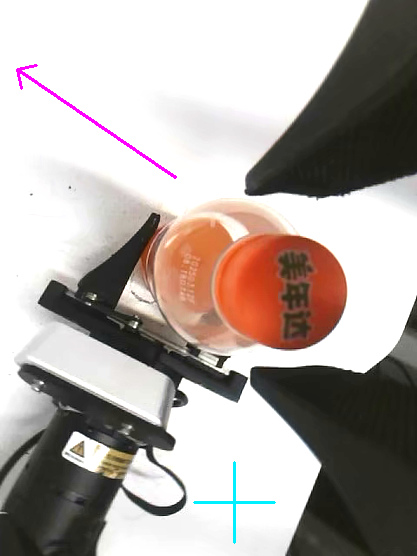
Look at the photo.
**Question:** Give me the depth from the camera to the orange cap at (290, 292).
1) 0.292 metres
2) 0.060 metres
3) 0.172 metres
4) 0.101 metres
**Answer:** 4

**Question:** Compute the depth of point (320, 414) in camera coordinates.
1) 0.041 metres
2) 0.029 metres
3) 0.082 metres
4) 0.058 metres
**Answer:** 3

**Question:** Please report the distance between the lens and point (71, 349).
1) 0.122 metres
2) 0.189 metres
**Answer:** 2

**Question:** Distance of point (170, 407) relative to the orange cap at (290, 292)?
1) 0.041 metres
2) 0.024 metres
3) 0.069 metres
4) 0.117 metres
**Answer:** 4

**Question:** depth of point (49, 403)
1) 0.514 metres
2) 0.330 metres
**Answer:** 2

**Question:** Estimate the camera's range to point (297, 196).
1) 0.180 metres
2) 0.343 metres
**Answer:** 2

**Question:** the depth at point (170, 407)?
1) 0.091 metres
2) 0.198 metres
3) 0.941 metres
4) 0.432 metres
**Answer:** 2

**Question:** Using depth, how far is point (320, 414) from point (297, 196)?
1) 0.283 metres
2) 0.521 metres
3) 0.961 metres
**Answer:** 1

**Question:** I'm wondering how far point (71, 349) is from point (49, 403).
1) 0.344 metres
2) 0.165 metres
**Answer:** 2

